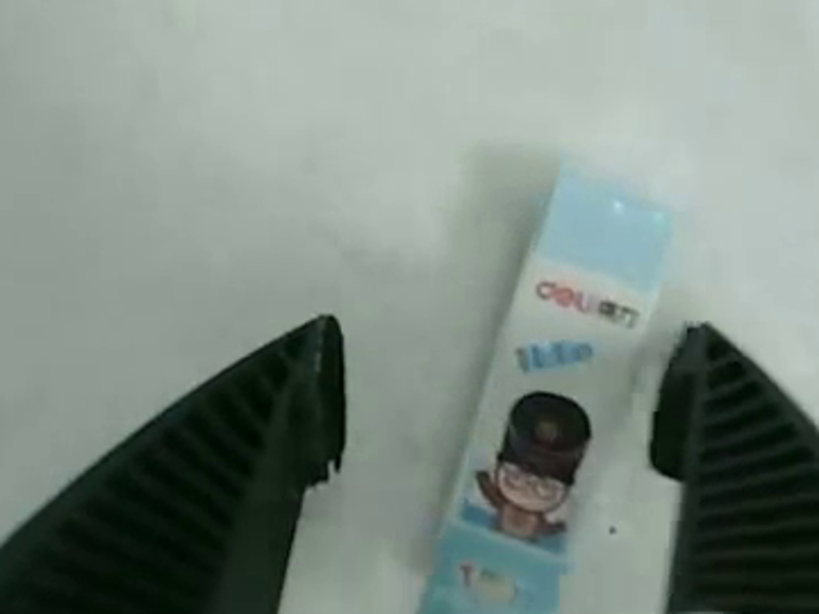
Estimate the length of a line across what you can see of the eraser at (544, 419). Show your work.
Actual span ≈ 1.7 cm
Edges: (481, 398), (593, 436)
Span in pixels = √((593 - 481)² + (436 - 398)²) = 118 px
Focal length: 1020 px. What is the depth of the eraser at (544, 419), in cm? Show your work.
Depth = focal length · actual span / span in pixels = 1020 · 1.7 / 118 = 14.7 cm
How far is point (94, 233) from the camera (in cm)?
16.3
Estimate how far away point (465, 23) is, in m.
0.152
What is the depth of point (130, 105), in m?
0.159
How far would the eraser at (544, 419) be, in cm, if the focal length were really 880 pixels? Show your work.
Depth = focal length · actual span / span in pixels = 880 · 1.7 / 118 = 12.7 cm
